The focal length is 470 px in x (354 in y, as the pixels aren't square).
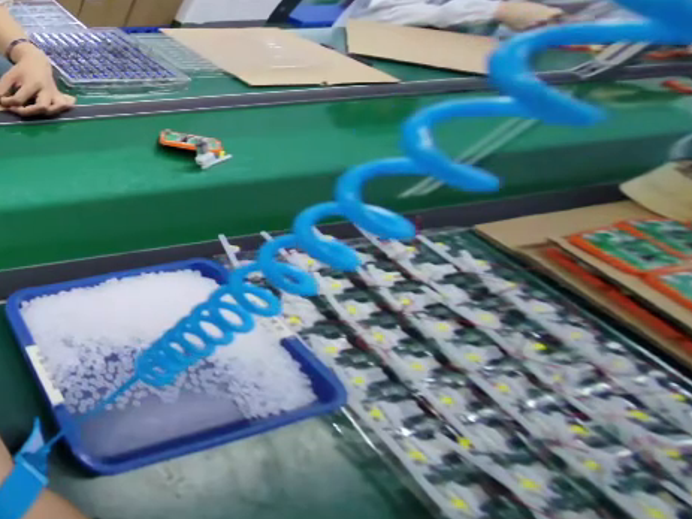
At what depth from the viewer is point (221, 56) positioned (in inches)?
39.96

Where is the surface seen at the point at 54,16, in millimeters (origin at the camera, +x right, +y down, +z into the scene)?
(-648, -969, 1251)

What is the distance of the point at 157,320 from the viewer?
1.458 ft

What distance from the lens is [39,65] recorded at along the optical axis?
1.976 ft

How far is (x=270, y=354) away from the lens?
19.22 inches

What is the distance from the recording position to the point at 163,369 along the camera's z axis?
1.393 ft

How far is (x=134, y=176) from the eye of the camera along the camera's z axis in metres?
0.620

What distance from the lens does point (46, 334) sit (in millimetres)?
374

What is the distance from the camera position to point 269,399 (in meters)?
0.465

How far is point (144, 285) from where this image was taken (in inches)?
17.93
